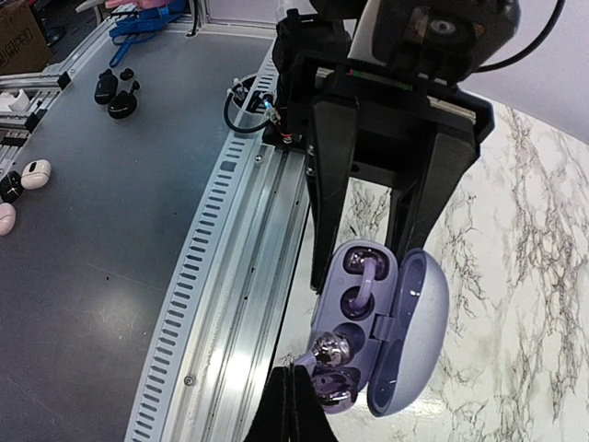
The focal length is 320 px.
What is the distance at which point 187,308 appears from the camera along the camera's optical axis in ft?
1.035

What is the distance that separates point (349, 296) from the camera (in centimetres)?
11.7

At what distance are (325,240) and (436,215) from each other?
47 millimetres

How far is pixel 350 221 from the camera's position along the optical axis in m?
0.365

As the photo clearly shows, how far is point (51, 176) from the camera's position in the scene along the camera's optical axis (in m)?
0.384

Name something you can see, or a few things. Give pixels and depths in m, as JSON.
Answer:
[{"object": "charging case", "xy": [409, 318], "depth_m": 0.096}]

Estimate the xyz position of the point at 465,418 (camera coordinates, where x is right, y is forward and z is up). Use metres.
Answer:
(0.198, 0.265, -0.221)

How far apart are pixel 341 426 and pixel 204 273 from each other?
0.708ft

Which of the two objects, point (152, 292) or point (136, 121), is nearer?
point (152, 292)

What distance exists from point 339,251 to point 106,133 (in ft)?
1.451

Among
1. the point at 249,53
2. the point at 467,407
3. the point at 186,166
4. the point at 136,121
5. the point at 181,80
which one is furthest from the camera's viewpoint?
the point at 249,53

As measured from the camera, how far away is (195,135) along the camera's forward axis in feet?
1.367

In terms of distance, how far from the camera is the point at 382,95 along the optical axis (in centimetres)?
12.4

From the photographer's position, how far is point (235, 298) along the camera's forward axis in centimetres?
32.1

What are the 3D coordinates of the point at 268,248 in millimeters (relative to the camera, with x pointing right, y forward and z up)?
(-20, 348, -32)

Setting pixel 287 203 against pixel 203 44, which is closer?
pixel 287 203

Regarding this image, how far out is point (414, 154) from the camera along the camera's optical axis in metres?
0.141

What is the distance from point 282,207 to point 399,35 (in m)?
0.298
